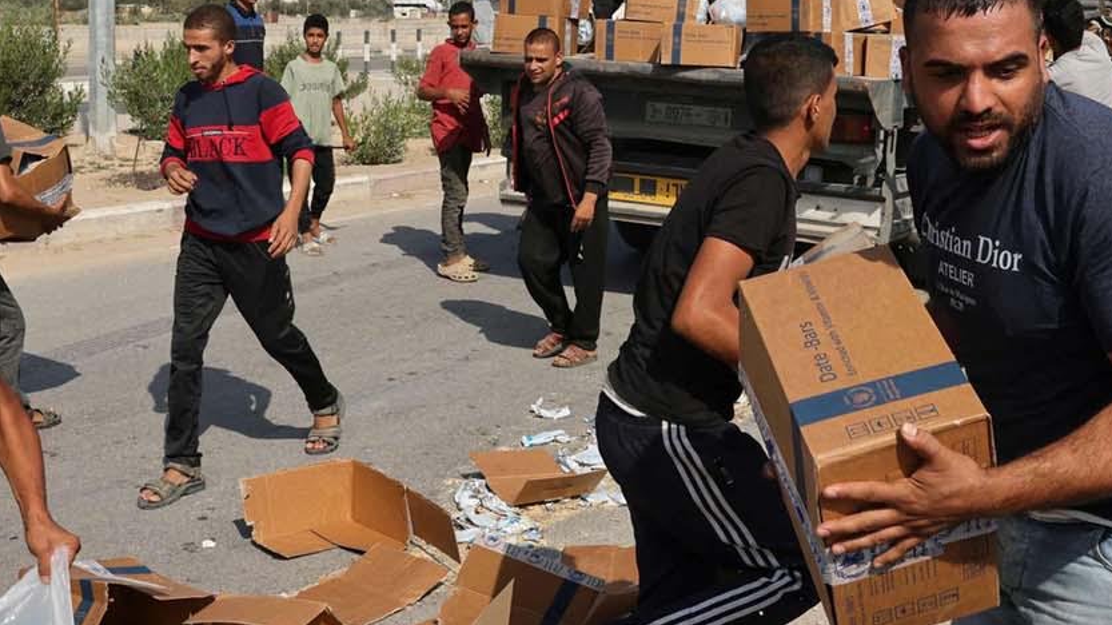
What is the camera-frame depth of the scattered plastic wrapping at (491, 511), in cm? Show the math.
Edges: (455, 526), (541, 526)
Actual size across the view ≈ 31.2 cm
Apparent size = 541 - 455 = 86 px
Focal length ≈ 1490 px
Depth = focal length × actual size / apparent size = 1490 × 31.2 / 86 = 540.6 cm
